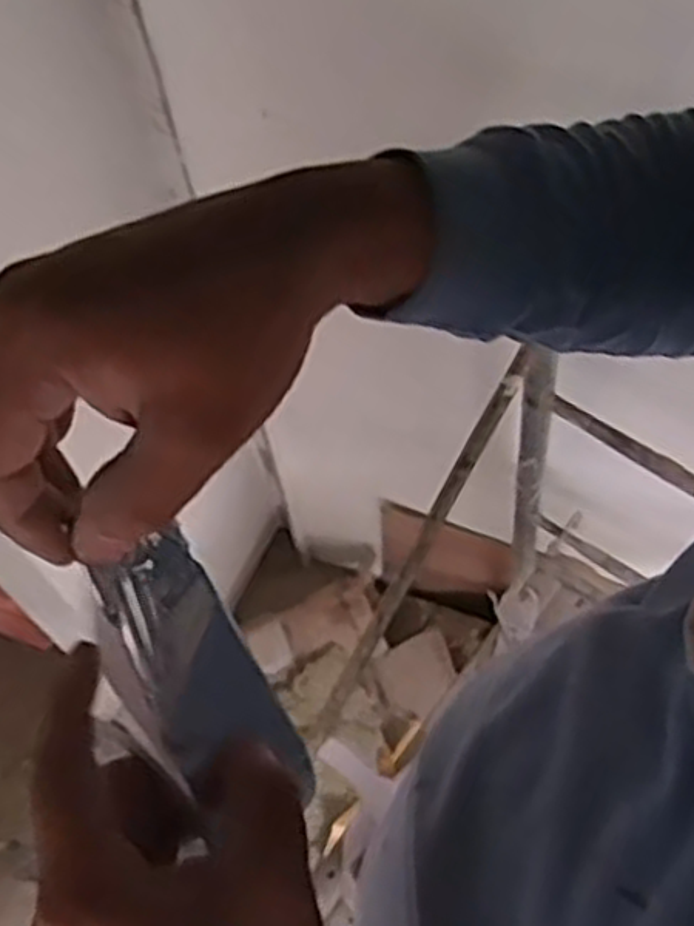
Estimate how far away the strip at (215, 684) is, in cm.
34.9
